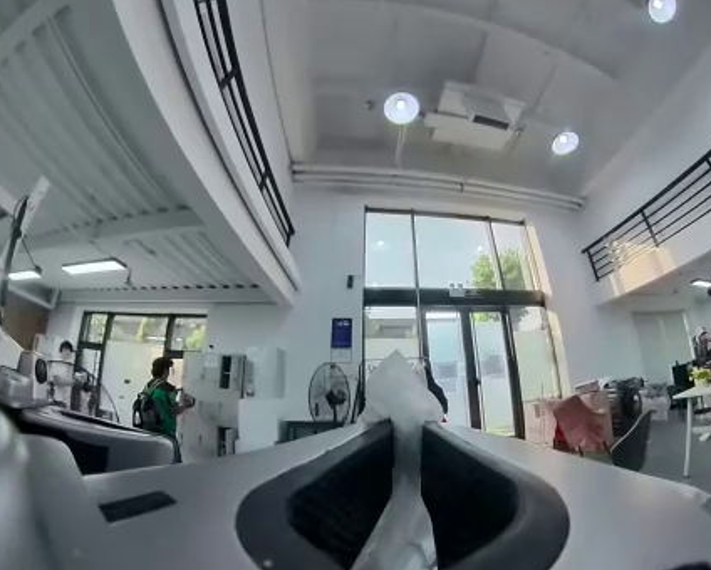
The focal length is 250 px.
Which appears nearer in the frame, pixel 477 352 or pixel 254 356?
pixel 254 356

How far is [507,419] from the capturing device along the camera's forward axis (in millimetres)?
3395

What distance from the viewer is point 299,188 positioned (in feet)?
16.11

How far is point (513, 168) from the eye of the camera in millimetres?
4952

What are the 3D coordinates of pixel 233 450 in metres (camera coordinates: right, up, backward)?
(-1.579, -1.972, -2.721)

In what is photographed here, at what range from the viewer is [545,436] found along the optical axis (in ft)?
7.99

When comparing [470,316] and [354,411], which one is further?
[470,316]

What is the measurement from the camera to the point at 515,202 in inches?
186.82

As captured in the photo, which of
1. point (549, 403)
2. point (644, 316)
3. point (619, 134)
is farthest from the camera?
point (644, 316)

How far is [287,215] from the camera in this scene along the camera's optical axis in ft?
13.24

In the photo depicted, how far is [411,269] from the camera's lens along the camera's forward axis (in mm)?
4497

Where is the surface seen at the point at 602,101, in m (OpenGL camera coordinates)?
(4.699, 3.935, -2.973)

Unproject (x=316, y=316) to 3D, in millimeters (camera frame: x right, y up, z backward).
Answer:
(-607, -468, -3899)

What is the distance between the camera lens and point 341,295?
4.03m

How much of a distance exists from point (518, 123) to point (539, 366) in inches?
195.07

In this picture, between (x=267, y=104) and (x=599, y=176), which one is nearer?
(x=267, y=104)

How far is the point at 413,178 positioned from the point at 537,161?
330.0 centimetres

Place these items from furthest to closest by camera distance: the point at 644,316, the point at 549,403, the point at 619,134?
1. the point at 644,316
2. the point at 619,134
3. the point at 549,403

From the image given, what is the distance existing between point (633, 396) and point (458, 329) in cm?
325.1

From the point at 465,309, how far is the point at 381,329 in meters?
1.57

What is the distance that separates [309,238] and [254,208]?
2128 mm

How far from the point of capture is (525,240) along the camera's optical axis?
187.97 inches

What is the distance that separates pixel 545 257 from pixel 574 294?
3.202 ft
